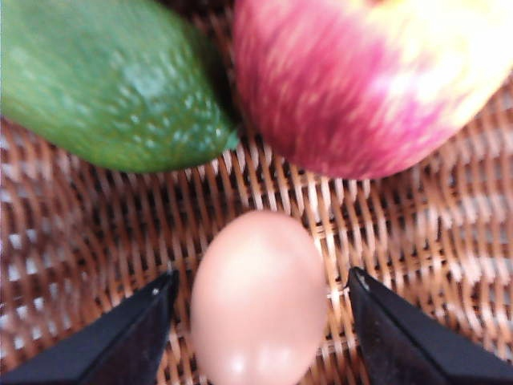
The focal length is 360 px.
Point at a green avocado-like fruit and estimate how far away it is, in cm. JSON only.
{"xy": [105, 84], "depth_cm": 9.0}
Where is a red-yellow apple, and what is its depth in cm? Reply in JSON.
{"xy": [369, 80], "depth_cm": 7.3}
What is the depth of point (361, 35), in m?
0.071
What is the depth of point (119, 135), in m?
0.098
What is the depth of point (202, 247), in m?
0.141
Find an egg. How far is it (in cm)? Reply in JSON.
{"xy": [258, 299], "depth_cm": 10.2}
